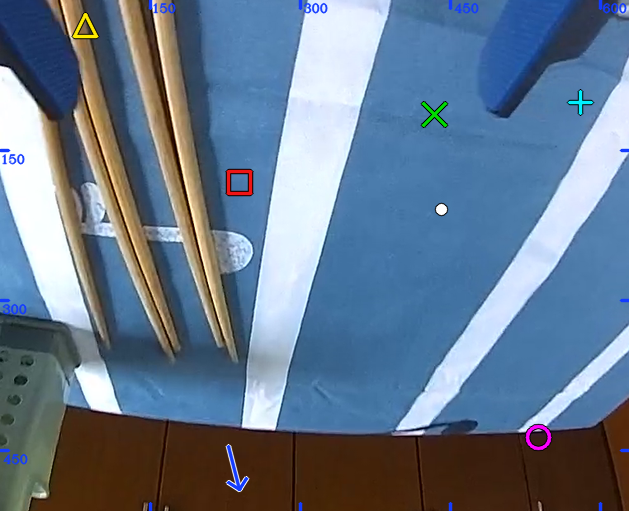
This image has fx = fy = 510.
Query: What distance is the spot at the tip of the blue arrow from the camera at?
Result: 129.1 cm.
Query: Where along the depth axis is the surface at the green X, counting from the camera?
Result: 19.2 cm.
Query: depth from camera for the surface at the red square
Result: 21.7 cm.
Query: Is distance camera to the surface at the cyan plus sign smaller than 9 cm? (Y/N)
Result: N.
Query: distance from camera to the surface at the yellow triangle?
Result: 15.5 cm.
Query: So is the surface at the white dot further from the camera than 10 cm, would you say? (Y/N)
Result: Y.
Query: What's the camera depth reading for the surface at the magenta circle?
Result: 152.7 cm.
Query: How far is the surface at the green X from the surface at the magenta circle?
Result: 165.7 cm.
